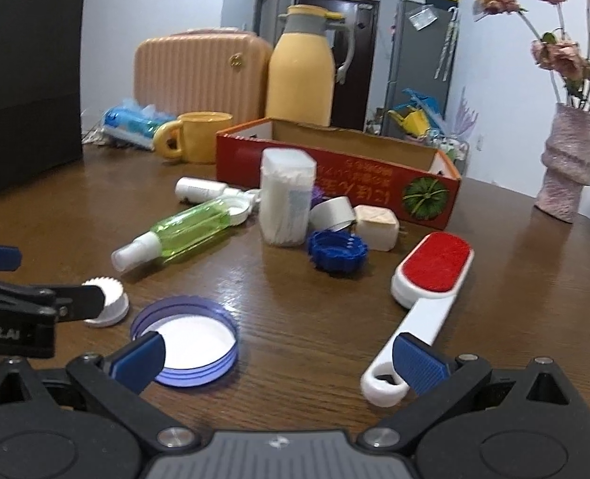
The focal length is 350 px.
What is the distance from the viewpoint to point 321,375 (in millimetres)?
199

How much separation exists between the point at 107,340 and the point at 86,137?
26.08 inches

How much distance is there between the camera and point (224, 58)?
62.7 cm

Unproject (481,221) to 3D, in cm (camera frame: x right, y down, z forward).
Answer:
(28.4, -2.9, 48.0)

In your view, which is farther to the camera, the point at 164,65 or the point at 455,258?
the point at 164,65

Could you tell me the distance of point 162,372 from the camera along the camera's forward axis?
17.1 centimetres

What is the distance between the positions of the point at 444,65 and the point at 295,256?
121.96 inches

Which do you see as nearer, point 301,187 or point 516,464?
point 516,464

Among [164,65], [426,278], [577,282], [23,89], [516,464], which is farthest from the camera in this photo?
[164,65]

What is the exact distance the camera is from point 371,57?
13.596 ft

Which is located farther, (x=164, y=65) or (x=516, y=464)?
(x=164, y=65)

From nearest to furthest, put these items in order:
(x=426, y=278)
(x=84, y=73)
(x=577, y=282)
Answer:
1. (x=426, y=278)
2. (x=577, y=282)
3. (x=84, y=73)

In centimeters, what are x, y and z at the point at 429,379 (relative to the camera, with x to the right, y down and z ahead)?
(4.4, 4.5, 10.1)

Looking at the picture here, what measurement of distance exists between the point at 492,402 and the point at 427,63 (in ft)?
10.681

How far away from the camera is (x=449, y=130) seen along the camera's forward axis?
8.315ft

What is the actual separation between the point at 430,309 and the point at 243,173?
31.7cm

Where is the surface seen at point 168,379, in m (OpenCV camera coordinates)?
(-0.069, 0.077, 0.173)

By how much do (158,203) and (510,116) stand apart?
1617 mm

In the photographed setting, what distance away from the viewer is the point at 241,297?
26.1cm

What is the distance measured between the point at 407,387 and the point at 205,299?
14.3 cm

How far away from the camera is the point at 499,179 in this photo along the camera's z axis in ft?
4.708

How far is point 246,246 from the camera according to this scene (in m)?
0.330

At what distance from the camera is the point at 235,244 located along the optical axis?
1.085ft
